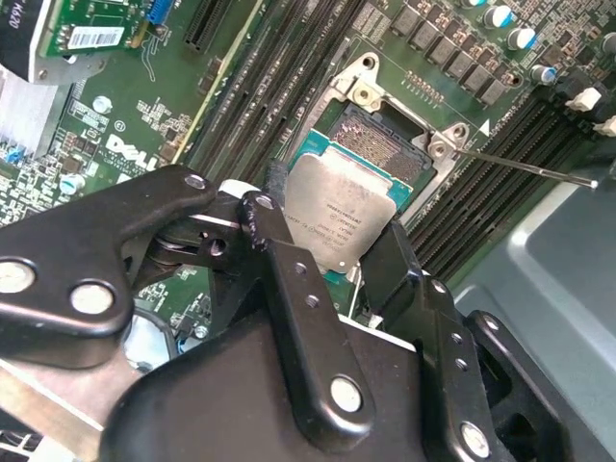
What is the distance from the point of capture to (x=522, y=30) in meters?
0.161

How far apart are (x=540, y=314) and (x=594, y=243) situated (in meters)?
0.041

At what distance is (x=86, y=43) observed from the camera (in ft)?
0.396

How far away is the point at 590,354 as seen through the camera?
0.487 ft

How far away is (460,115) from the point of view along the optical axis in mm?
184

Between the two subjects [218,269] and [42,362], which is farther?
[218,269]

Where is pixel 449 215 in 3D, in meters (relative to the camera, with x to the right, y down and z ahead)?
(0.078, -0.008, 0.208)

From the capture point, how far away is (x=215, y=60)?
0.171 meters

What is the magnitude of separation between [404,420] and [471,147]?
0.517ft

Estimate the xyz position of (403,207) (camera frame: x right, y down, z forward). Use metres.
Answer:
(0.052, -0.012, 0.205)

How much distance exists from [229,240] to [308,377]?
54 millimetres

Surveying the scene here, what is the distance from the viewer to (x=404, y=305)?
0.119 m

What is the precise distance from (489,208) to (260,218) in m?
0.152

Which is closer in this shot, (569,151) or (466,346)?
(466,346)

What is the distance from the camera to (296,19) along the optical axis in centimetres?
16.2

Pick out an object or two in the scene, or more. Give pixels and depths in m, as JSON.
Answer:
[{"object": "cpu", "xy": [342, 217], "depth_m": 0.144}]

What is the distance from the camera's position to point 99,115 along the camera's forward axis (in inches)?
7.13

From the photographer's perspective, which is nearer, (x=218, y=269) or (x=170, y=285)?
(x=218, y=269)
